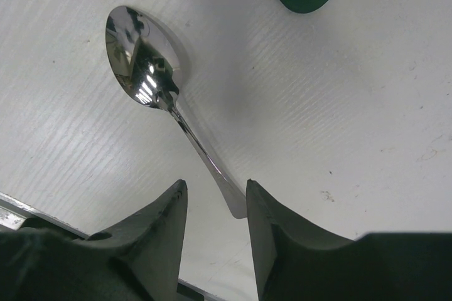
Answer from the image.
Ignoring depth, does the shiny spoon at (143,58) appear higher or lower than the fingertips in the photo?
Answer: Higher
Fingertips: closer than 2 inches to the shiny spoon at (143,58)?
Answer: No
